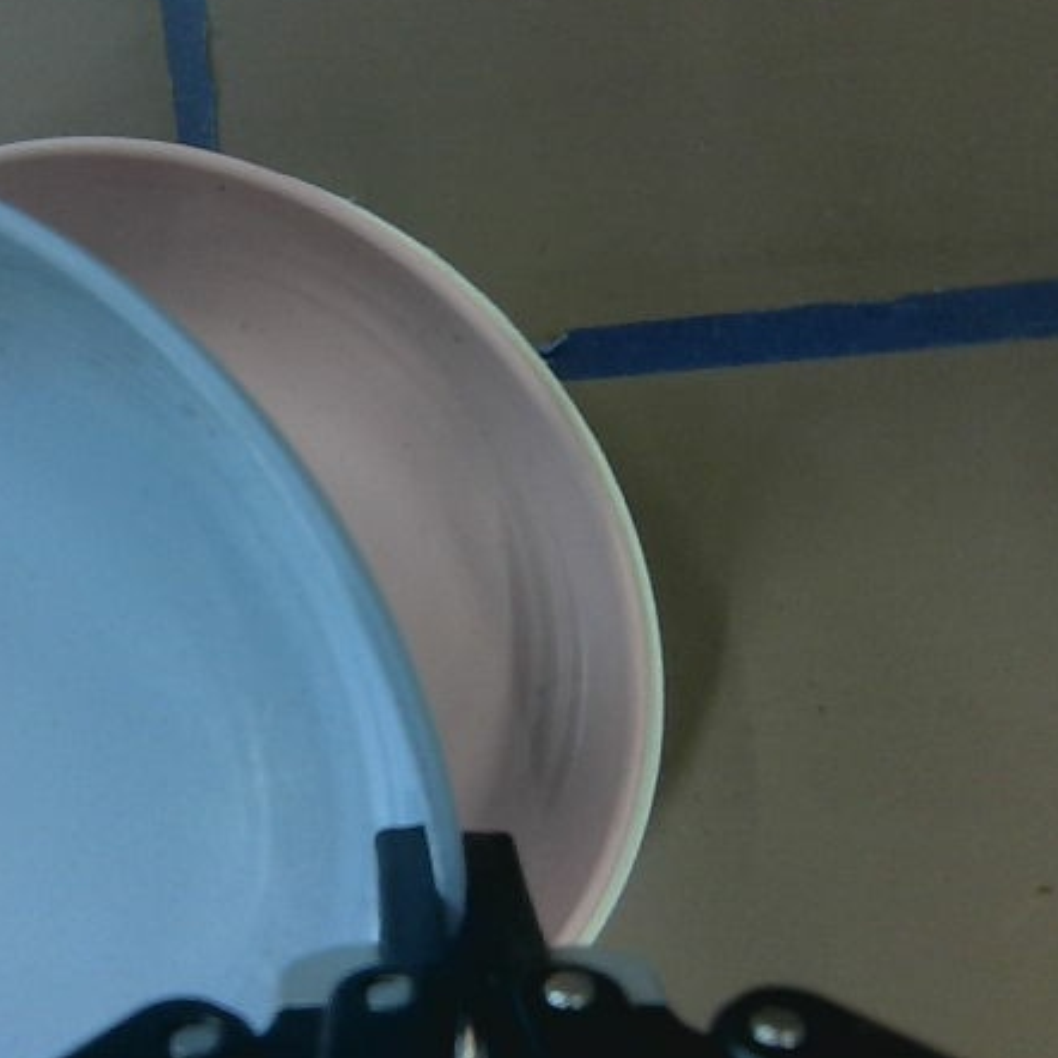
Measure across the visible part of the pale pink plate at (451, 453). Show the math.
Real span ≈ 14.7 cm
Edges: (138, 142), (654, 783)
Span in pixels = sqrt((654 - 138)^2 + (783 - 142)^2) = 823 px
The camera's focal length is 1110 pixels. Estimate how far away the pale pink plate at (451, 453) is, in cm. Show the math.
Distance from the camera = focal length * real span / span in pixels = 1110 * 14.7 / 823 = 19.8 cm
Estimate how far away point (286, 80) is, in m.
0.22
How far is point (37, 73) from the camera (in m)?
0.24
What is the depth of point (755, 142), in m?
0.20
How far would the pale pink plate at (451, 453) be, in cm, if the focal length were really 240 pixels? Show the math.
Distance from the camera = focal length * real span / span in pixels = 240 * 14.7 / 823 = 4.3 cm
